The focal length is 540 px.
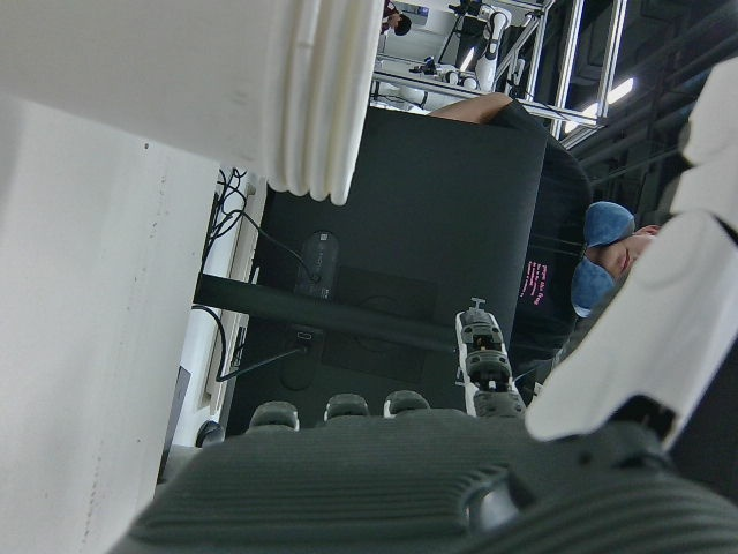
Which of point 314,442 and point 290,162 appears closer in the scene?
point 314,442

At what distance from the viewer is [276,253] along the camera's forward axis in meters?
0.655

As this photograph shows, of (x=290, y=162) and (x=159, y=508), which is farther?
(x=290, y=162)

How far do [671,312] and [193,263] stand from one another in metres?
0.419

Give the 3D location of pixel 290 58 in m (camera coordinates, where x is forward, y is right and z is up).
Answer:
(0.118, -0.018, 0.049)

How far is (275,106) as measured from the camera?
4.87 inches

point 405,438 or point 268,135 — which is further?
point 268,135

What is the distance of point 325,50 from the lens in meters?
0.117

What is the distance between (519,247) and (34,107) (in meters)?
0.539

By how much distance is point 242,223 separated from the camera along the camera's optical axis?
0.915 m

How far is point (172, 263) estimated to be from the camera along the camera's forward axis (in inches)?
15.52

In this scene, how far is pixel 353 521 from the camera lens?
0.239ft

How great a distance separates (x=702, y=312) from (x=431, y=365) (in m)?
0.569

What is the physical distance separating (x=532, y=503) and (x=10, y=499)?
258 mm

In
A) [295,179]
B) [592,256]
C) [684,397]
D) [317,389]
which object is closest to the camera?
[684,397]

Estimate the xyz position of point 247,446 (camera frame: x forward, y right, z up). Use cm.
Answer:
(8.8, -2.0, -2.7)

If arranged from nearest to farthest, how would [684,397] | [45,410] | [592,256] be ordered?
[684,397], [45,410], [592,256]

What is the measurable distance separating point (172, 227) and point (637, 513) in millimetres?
366

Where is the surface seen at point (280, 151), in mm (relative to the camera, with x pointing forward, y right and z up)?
(134, -22, 32)

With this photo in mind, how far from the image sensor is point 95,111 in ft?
0.462

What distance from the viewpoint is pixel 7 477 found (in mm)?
233

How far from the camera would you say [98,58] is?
0.126 m

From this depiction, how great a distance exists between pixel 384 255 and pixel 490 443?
1.839 feet
